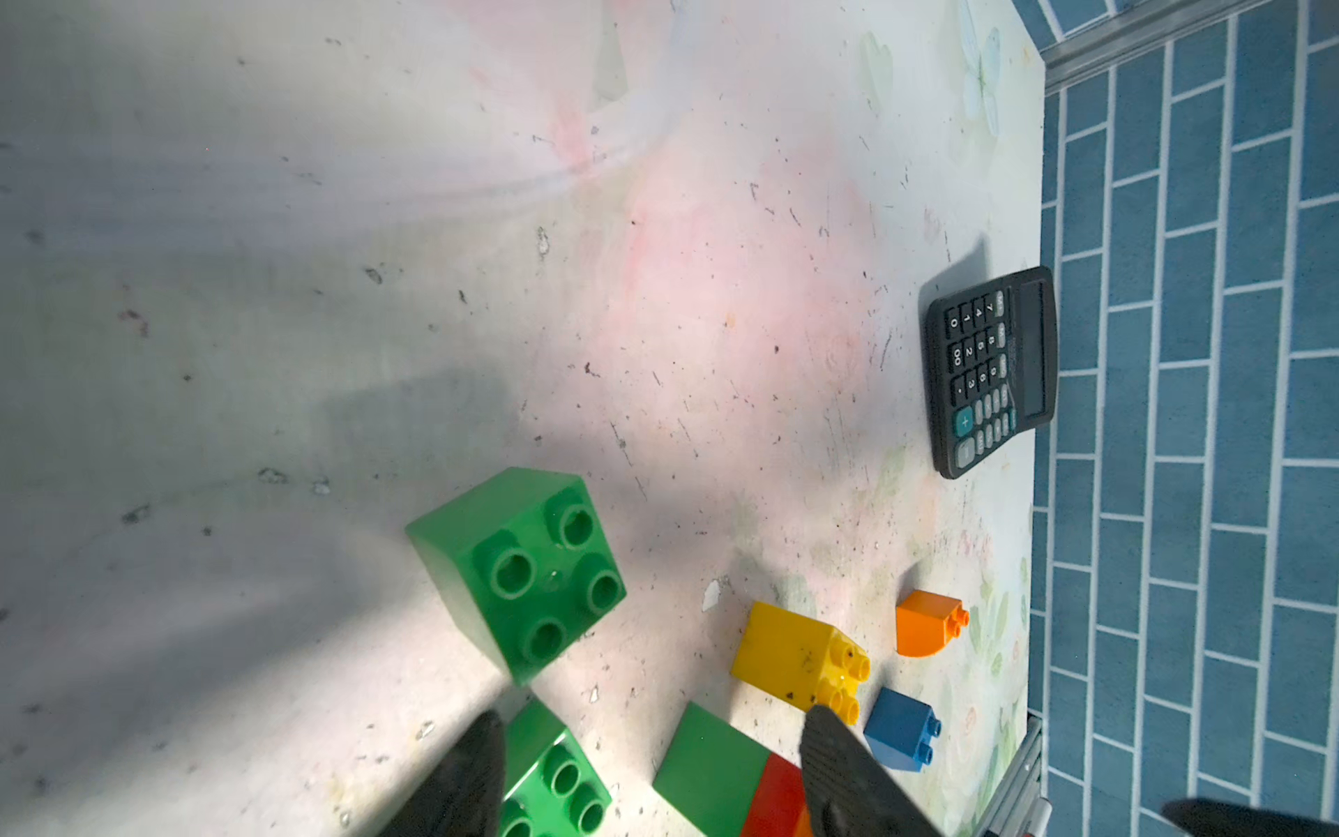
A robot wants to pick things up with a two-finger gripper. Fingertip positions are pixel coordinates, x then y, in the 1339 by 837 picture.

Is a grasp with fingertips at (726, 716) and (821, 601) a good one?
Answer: Yes

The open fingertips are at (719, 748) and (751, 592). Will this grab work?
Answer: No

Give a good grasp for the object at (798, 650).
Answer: [[765, 698], [796, 588]]

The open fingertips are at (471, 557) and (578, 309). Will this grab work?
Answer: No

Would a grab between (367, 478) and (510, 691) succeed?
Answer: Yes

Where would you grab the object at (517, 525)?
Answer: [[463, 670], [566, 460]]

